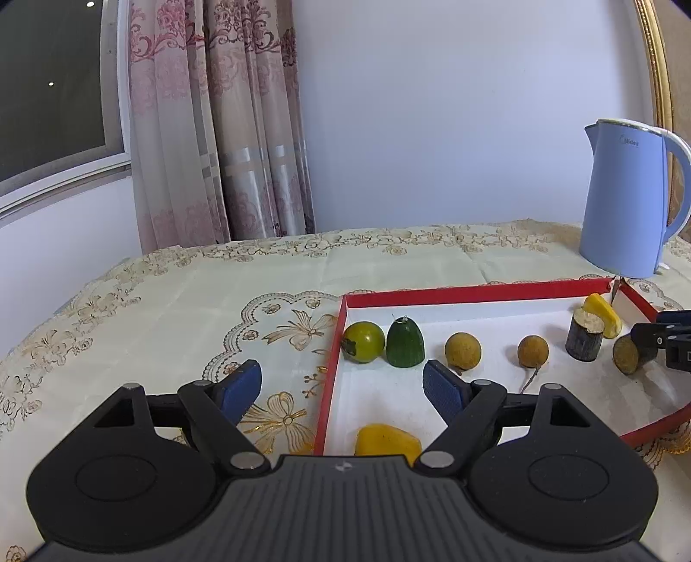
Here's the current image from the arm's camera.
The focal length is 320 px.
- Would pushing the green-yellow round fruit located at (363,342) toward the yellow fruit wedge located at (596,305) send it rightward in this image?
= yes
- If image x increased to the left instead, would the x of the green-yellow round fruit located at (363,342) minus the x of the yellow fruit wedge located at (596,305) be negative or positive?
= positive
